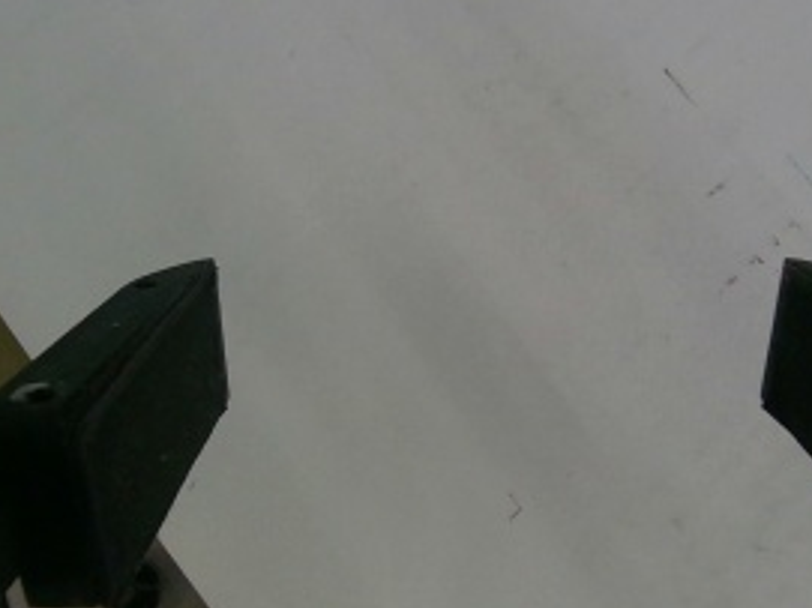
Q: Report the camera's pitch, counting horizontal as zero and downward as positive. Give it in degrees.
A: 85
